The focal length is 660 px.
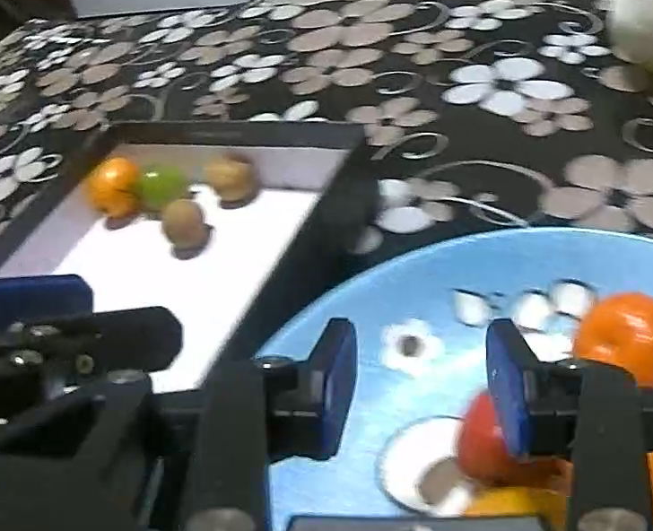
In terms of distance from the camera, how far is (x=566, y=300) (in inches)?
9.48

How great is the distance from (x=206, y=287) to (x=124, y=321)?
13.4 cm

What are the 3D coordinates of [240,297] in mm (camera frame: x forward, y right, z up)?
(310, -40, -15)

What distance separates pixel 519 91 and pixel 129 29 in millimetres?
451

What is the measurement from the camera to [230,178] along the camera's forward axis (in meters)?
0.353

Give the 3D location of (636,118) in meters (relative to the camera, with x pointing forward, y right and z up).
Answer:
(0.336, 0.172, 0.079)

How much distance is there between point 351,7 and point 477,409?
0.446m

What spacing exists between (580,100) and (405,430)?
238 millimetres

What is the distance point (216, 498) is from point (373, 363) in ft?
0.604

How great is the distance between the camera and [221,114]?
18.16 inches

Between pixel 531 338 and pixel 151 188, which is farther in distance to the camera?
pixel 151 188

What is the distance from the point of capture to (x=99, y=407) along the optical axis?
3.36 inches

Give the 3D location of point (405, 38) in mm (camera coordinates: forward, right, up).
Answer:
(478, 58, 170)

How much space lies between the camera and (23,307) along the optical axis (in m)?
0.207

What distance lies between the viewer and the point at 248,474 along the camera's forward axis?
0.234 feet

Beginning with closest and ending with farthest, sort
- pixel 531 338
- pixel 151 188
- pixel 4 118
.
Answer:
pixel 531 338, pixel 151 188, pixel 4 118

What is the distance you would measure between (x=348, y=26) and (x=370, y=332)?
1.151 feet

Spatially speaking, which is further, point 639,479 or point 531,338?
point 531,338

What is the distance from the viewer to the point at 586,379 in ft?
0.296

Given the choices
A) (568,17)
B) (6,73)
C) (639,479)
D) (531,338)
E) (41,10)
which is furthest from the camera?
(41,10)

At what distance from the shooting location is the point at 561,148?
335mm

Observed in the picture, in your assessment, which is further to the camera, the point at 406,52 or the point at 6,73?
the point at 6,73

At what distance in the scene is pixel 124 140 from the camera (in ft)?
1.300
